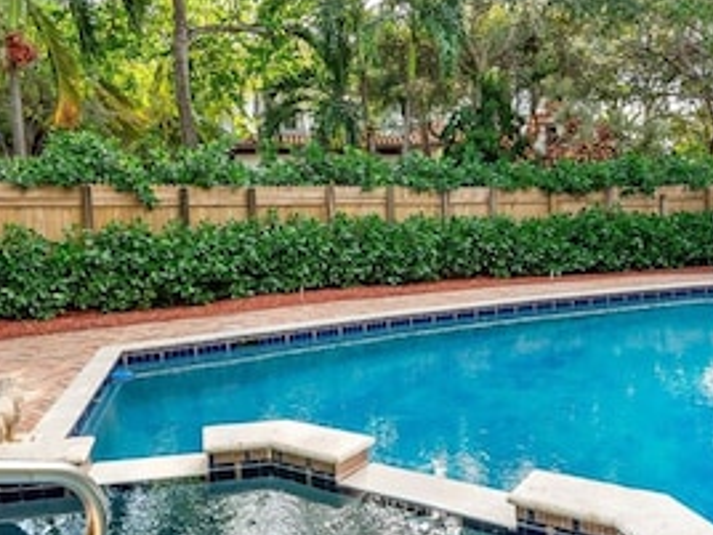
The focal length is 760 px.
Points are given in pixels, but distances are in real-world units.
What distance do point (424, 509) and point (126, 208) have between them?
24.7ft

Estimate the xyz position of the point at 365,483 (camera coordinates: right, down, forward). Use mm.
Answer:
(60, 1312, 4602)

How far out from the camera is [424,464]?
17.8 ft

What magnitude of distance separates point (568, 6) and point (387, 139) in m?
12.6

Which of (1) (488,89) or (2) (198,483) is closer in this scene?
(2) (198,483)

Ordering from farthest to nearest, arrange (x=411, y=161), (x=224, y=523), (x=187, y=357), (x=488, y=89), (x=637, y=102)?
(x=637, y=102) → (x=488, y=89) → (x=411, y=161) → (x=187, y=357) → (x=224, y=523)

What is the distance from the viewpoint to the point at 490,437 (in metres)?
5.98

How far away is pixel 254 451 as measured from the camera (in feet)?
15.9

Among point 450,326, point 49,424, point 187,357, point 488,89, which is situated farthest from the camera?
point 488,89

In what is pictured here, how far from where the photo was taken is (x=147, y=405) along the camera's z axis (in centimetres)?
692

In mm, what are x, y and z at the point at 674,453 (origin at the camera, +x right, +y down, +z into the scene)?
(2346, 1375, 5567)

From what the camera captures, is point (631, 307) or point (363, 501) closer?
point (363, 501)

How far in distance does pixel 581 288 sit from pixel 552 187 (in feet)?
9.55

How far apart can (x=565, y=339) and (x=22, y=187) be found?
7240 millimetres

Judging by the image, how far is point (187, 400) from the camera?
7.09m

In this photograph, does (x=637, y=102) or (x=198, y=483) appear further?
(x=637, y=102)

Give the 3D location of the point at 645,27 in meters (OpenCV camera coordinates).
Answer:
(6.86, -5.66, 18.10)

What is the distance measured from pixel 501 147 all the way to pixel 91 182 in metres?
8.70

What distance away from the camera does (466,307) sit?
1053cm

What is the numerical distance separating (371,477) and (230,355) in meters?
4.27

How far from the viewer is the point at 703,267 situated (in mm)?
15300

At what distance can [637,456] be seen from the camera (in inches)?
217

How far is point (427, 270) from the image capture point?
13031 millimetres
